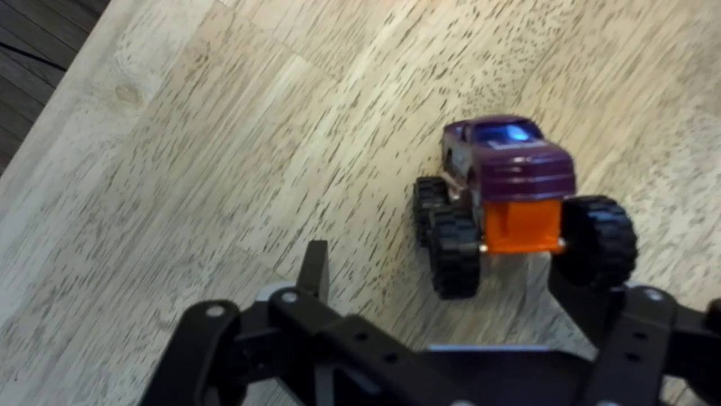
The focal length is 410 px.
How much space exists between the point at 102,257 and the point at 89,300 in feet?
0.065

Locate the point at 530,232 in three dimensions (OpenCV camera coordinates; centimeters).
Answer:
(5.0, 0.8, 12.4)

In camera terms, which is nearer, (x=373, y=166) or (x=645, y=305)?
(x=645, y=305)

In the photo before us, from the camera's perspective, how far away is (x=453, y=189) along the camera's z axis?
147 millimetres

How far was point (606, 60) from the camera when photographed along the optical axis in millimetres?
166

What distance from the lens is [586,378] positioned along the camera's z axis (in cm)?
7.7

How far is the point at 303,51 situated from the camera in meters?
0.173

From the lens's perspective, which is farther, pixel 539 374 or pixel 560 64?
pixel 560 64

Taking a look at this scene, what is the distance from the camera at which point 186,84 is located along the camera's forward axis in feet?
0.577

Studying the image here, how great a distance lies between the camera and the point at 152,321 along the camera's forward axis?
0.180 meters

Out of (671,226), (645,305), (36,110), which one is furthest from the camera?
(36,110)

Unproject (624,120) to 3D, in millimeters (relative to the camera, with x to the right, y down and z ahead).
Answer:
(105, -35, 167)

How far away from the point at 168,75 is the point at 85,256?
3.41 inches

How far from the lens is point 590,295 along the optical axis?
13.1 cm

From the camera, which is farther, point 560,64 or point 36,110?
point 36,110

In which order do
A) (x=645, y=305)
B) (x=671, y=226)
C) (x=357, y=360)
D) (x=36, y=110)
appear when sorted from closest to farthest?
(x=357, y=360)
(x=645, y=305)
(x=671, y=226)
(x=36, y=110)

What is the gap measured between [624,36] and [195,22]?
0.577 ft

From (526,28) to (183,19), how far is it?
0.143 m

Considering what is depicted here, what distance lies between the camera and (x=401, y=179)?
6.78 inches

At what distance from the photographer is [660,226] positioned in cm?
16.7

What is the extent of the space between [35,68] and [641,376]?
1.482m

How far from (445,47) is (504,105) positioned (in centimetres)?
3.4

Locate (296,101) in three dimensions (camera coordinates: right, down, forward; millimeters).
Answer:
(-28, -44, 173)
